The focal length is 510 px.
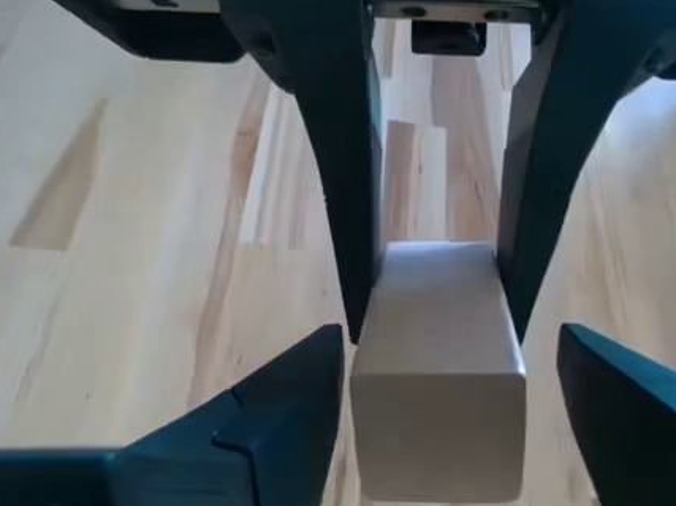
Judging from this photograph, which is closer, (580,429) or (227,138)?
(580,429)

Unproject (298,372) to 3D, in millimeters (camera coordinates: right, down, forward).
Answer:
(-6, 19, 83)

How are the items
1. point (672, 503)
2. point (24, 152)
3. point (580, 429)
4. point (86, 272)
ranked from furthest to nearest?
point (24, 152) → point (86, 272) → point (580, 429) → point (672, 503)

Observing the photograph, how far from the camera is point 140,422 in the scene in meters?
0.282

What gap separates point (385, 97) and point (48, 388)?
28.5cm

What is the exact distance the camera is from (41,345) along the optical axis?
0.972 ft

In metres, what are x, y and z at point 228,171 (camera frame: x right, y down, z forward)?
(-0.070, -0.054, 0.353)

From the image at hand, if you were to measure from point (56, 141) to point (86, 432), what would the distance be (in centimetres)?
18.5

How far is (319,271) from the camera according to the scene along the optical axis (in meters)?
0.326

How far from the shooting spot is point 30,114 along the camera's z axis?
0.360 m

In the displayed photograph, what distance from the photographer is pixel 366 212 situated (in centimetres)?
12.0

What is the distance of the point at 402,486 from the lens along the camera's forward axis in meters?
0.097

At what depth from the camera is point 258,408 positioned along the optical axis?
0.071 m

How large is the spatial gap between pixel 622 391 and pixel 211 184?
30.8 cm

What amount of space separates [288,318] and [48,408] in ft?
0.422

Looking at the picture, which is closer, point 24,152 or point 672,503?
point 672,503

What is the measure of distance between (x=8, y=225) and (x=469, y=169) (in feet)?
0.961

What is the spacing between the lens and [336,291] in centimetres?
32.2

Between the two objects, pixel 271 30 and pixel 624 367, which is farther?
pixel 271 30

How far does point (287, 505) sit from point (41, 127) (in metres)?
0.355

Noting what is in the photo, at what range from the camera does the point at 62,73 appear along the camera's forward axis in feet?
1.237

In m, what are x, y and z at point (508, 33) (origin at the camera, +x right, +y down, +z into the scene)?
(0.150, -0.192, 0.434)

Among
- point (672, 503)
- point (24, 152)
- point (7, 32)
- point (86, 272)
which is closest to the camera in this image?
point (672, 503)
